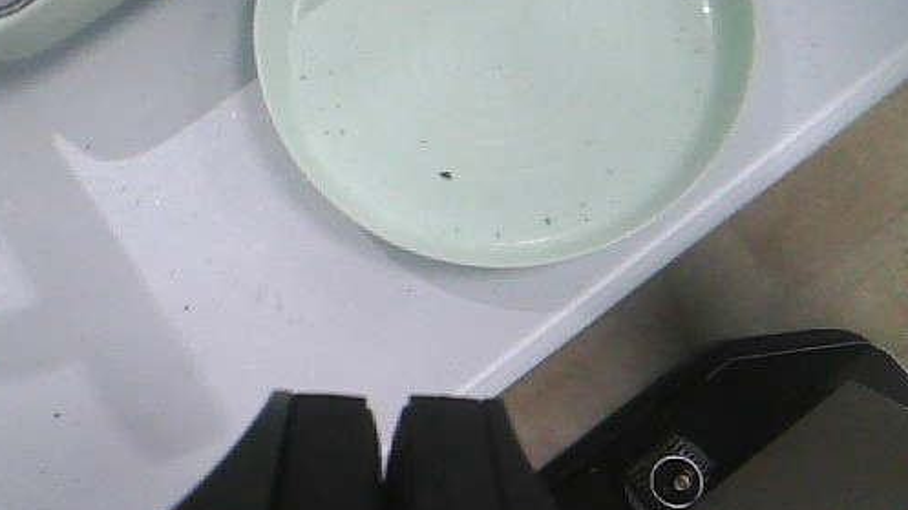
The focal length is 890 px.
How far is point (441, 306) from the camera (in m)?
0.34
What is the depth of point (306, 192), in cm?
35.2
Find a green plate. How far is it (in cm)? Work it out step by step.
Location: (506, 42)
Opposite edges: (258, 63), (749, 63)
Size in the image = 749 - 258 = 491 px
Physical size ≈ 18.1 cm
Distance = focal length × physical size / size in the image = 890 × 18.1 / 491 = 32.8 cm
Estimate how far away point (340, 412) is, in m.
0.11
